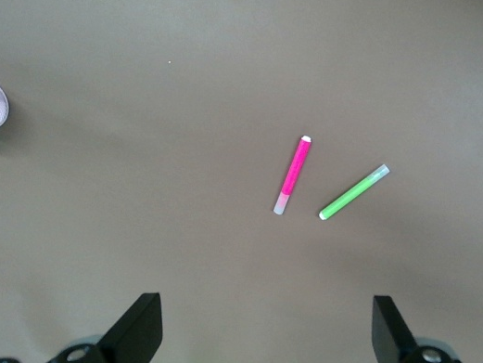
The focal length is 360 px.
- If the gripper's lateral error is its position minus the green pen @ [382, 171]'s, with leftward positive in the camera view, is that error negative or positive?
- positive
- A robot computes the horizontal offset from the magenta-pink pen @ [304, 146] to the green pen @ [382, 171] in image pixels, with x increasing rightward. Is that offset positive or negative?
- positive
